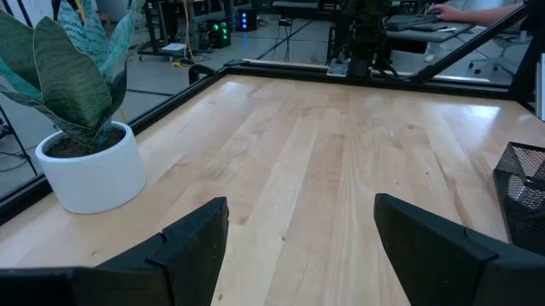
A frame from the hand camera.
more remote of the surface at (166, 72) and the surface at (293, 281) ... the surface at (166, 72)
the surface at (22, 78) distance from viewpoint ... 0.24m
depth to the surface at (63, 246) ... 0.27m
depth at the surface at (150, 57) ... 4.43m
measured distance the surface at (297, 76) to the surface at (150, 57) ... 4.45m
closer to viewer the surface at (337, 111) vs the surface at (297, 76) ... the surface at (337, 111)
